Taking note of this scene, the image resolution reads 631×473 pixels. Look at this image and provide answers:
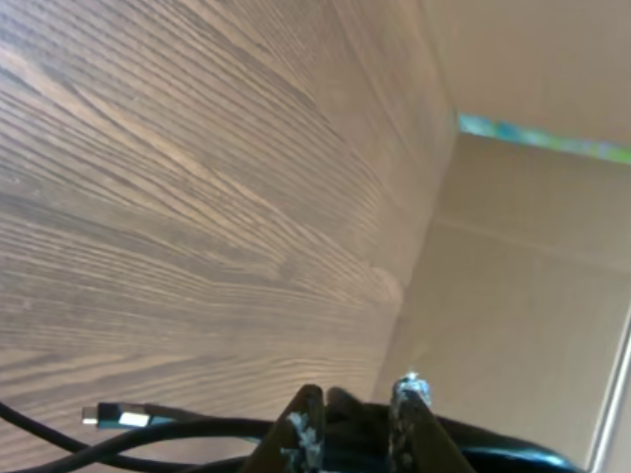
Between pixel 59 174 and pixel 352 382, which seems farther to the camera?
pixel 352 382

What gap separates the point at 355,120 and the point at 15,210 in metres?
0.42

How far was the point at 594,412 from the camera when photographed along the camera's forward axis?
2.814 ft

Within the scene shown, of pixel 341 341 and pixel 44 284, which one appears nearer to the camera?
pixel 44 284

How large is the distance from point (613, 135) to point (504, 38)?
346 millimetres

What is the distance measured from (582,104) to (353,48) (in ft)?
1.59

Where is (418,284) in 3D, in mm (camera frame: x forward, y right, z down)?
(1050, 226, 105)

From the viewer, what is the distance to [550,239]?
37.80 inches

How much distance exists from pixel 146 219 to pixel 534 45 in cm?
63.2

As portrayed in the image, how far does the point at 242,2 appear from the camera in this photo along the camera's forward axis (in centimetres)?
40.2

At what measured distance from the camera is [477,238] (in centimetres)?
102.2

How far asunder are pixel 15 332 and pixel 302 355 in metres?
0.41

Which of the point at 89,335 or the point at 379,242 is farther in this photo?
the point at 379,242

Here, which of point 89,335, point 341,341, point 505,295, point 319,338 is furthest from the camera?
point 505,295

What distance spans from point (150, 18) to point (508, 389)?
2.919 ft

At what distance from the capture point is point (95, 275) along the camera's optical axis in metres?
0.35

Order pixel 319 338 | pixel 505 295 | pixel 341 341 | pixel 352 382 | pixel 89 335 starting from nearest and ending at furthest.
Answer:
pixel 89 335 < pixel 319 338 < pixel 341 341 < pixel 352 382 < pixel 505 295

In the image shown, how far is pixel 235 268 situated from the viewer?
1.609ft

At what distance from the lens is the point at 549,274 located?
3.103ft

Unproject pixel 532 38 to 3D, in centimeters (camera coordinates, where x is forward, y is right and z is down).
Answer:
(69.5, 32.3, -29.5)

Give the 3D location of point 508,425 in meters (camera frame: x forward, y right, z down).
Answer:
(0.914, 0.376, 0.370)

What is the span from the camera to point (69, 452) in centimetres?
37.4

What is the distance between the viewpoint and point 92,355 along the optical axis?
370 millimetres
